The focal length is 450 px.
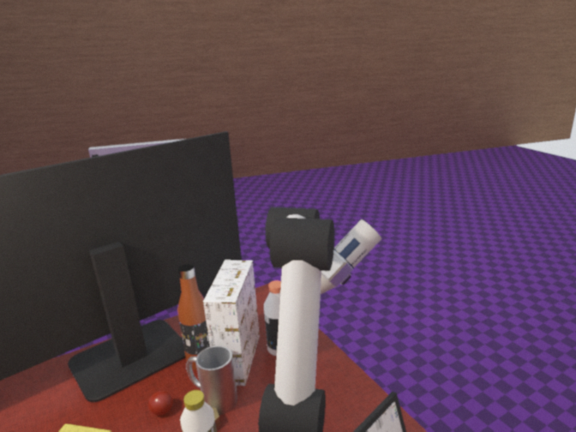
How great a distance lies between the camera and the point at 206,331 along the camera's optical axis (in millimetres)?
946

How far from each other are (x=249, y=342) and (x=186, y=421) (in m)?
0.248

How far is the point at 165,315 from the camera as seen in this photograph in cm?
231.7

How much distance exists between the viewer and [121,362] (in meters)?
0.974

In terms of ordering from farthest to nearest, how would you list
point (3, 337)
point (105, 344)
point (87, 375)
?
1. point (105, 344)
2. point (87, 375)
3. point (3, 337)

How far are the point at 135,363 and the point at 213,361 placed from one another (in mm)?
214

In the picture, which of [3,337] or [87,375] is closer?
[3,337]

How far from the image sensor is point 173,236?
991 mm

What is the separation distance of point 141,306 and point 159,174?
0.290 m

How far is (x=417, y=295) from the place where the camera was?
233.9 centimetres

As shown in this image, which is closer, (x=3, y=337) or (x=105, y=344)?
(x=3, y=337)

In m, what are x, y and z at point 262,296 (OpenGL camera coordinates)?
(-0.066, -0.215, -1.210)

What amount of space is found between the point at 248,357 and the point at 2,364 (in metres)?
0.442

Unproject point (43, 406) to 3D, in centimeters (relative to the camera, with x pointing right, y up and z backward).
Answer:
(-47.0, -36.9, -90.9)

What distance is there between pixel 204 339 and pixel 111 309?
192mm

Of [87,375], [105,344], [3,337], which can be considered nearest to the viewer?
[3,337]

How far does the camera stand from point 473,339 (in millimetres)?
1996

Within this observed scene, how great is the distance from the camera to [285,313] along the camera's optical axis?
1.937 feet

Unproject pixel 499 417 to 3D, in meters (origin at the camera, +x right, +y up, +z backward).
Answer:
(0.775, -0.742, -1.597)

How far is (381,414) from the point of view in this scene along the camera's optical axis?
583 mm

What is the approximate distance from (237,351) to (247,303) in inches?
3.88

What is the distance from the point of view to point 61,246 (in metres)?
0.857
